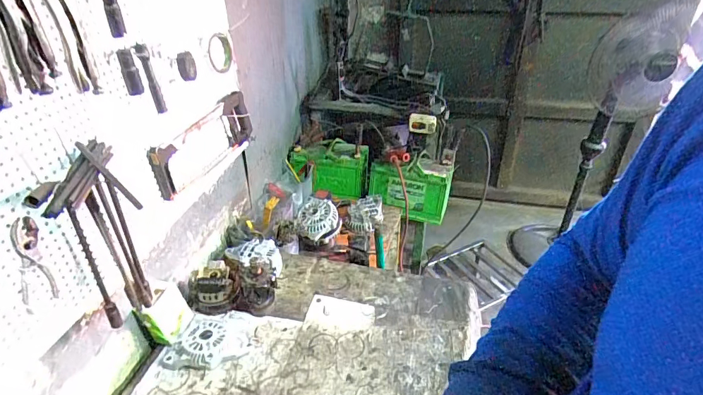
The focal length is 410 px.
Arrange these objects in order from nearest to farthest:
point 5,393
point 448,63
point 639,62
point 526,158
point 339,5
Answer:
point 5,393 → point 639,62 → point 339,5 → point 448,63 → point 526,158

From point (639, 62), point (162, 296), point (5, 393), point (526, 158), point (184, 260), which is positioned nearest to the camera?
point (5, 393)

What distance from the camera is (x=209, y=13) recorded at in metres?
0.93

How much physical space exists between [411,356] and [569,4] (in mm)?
1602

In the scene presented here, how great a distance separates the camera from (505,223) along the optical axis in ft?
7.33

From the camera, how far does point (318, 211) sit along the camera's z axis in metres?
1.30

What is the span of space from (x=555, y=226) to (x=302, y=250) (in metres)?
1.60

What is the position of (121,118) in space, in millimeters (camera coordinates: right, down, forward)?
(-432, -149, 768)

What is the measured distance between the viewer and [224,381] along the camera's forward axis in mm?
878

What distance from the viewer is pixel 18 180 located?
1.894 feet

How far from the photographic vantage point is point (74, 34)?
0.59 metres

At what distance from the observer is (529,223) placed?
7.420ft

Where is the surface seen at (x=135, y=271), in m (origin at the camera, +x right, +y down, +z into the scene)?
(-0.382, 0.131, 0.724)

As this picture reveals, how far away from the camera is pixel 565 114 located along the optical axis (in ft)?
6.83

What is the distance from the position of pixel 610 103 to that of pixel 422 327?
4.099 feet

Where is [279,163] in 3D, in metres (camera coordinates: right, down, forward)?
(-0.272, -0.130, 1.549)

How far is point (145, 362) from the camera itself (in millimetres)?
938

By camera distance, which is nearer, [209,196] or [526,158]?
[209,196]

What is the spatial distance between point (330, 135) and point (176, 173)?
0.88 metres

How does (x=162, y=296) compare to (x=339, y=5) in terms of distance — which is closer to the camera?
(x=162, y=296)

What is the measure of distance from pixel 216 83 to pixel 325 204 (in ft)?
1.62

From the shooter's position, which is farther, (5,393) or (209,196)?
(209,196)

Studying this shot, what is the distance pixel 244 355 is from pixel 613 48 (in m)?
1.60
